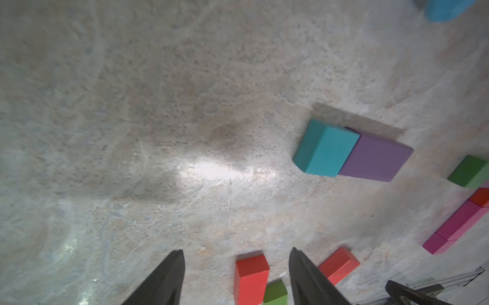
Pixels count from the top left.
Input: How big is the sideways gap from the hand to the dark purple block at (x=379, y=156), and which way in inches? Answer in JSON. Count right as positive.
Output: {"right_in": 3.9}
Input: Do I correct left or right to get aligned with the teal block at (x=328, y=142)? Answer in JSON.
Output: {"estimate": "right"}
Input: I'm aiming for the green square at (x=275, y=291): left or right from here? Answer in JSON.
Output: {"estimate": "right"}
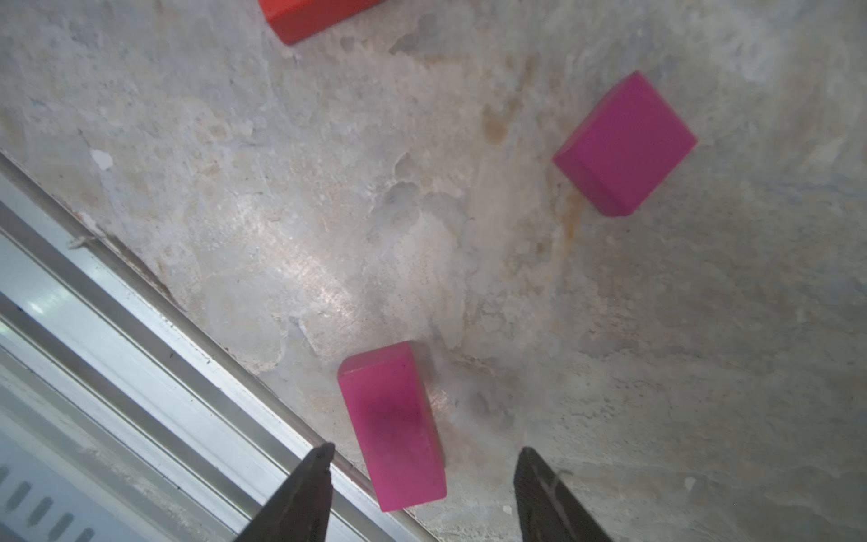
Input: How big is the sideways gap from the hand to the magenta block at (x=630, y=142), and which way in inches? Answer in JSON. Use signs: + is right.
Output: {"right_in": 2.7}
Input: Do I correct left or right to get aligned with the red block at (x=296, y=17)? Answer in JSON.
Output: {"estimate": "left"}
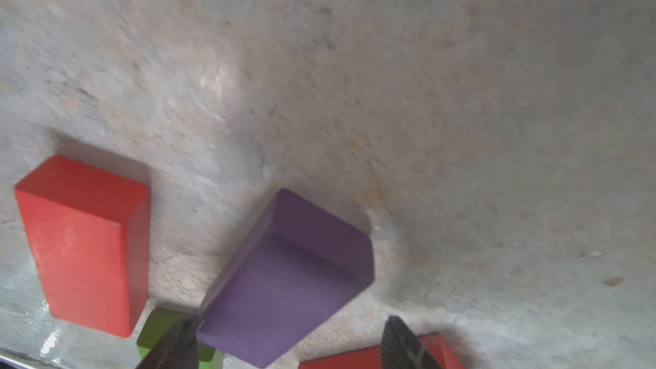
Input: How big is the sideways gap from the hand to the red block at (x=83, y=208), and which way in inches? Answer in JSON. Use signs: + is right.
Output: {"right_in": -2.1}
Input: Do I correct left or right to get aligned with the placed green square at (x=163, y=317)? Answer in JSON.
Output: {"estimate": "left"}
